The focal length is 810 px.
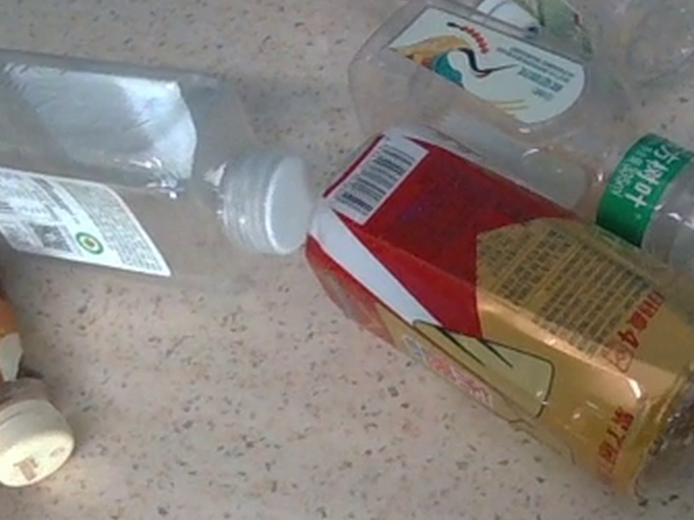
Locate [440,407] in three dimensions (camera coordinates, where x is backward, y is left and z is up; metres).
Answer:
(-0.294, -0.034, -0.054)

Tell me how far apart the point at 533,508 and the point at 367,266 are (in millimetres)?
98

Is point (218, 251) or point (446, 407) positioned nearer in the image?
point (446, 407)

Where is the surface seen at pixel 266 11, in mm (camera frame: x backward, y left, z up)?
(-451, 42, 132)

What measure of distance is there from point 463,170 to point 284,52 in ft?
0.621

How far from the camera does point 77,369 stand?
1.154 ft

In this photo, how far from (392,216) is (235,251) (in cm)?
7.6

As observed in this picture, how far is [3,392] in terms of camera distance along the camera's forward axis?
315 millimetres

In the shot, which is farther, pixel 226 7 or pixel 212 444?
pixel 226 7

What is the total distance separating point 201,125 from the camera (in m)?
0.303

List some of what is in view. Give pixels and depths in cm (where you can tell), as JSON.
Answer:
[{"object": "flat clear bottle", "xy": [73, 166]}, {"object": "green-banded bottle", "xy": [568, 104], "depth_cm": 28.0}, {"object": "red-and-gold bottle", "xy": [537, 320], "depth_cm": 23.1}]

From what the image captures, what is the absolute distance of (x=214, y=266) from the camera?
327 mm

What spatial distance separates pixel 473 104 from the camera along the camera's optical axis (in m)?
0.293

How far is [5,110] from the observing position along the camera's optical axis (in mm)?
321

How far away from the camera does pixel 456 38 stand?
1.018 feet

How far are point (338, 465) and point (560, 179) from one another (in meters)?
0.128

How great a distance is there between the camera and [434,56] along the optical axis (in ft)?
1.013

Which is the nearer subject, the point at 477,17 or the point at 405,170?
the point at 405,170
